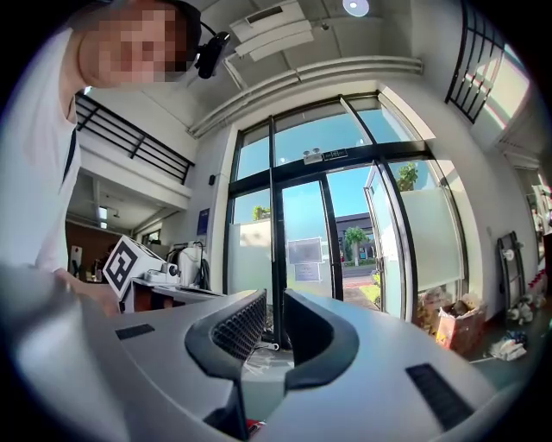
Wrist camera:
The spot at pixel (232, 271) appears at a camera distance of 1.960 m.
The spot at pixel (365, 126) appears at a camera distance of 1.648 m.
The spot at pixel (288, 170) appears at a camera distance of 1.910 m.
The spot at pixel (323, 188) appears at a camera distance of 1.747 m.
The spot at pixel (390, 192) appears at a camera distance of 1.328 m.
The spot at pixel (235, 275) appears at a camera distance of 1.918 m.
